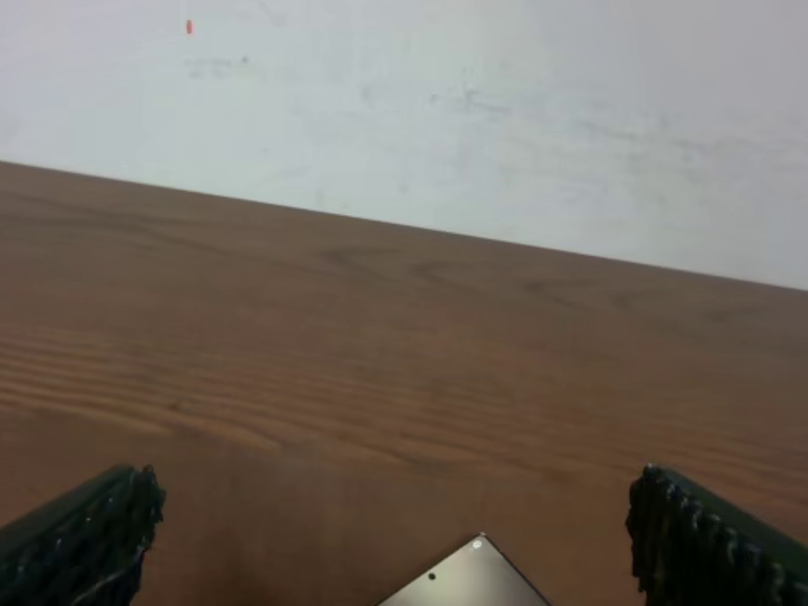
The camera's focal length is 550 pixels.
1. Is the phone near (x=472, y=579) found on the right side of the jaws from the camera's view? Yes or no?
Yes.
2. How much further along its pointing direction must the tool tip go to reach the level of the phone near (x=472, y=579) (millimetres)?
101
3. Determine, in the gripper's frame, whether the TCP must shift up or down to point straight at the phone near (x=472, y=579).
down
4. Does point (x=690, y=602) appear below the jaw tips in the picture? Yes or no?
Yes.
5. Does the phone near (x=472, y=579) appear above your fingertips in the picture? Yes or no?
No.
